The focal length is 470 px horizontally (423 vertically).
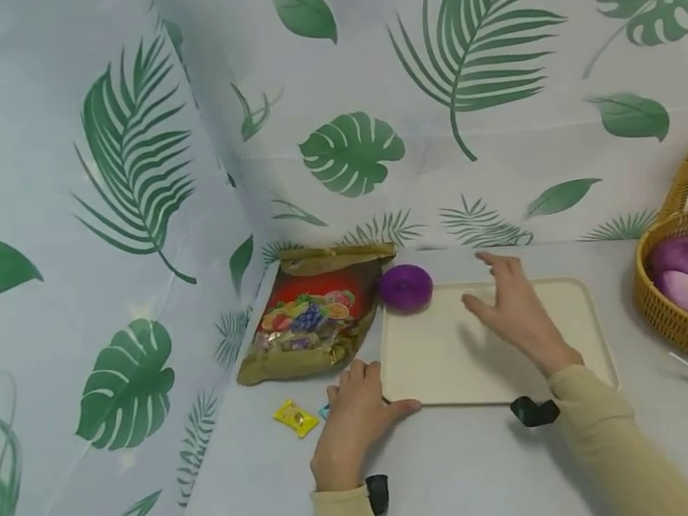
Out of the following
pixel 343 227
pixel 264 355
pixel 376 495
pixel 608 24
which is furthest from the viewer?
pixel 343 227

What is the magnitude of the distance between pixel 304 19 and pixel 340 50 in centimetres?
5.5

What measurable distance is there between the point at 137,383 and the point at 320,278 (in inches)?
12.88

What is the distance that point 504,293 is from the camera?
1.805 ft

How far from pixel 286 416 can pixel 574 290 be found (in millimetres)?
460

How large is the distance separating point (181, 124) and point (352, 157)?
0.782 feet

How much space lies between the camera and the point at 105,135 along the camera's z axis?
0.444 meters

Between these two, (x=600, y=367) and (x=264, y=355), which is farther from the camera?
(x=264, y=355)

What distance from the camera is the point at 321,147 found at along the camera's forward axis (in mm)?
640

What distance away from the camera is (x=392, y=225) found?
2.534ft

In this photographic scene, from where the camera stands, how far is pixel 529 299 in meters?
0.544

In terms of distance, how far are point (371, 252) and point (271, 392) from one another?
281 millimetres

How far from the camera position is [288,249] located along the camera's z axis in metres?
0.845

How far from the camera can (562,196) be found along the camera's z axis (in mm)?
663

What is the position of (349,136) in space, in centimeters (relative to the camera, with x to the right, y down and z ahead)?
(0.8, -17.9, 63.4)

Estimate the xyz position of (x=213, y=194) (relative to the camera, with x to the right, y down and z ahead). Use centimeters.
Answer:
(-16.2, -8.7, 60.1)

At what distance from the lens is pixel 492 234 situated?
0.757 meters

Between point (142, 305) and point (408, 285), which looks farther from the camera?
point (408, 285)

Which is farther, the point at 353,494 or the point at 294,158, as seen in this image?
the point at 294,158

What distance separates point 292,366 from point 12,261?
0.380 m

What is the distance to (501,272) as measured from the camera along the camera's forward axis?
576 mm

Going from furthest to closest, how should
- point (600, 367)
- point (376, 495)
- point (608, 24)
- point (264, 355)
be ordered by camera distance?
point (264, 355) > point (600, 367) > point (376, 495) > point (608, 24)

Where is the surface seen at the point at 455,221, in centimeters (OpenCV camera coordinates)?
(18.1, -6.5, 75.4)
